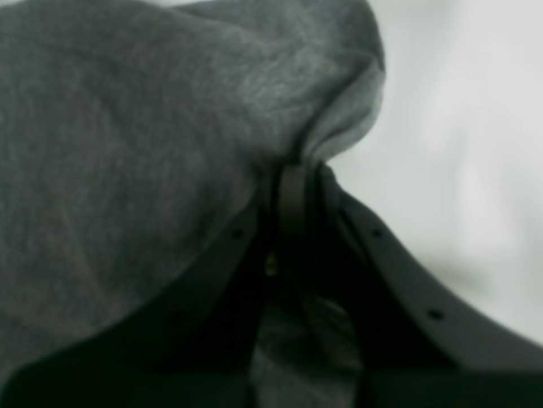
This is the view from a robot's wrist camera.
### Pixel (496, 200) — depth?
about 0.132 meters

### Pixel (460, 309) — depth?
about 0.056 meters

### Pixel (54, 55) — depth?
about 0.139 meters

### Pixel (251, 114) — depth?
about 0.124 meters

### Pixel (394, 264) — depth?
about 0.070 meters

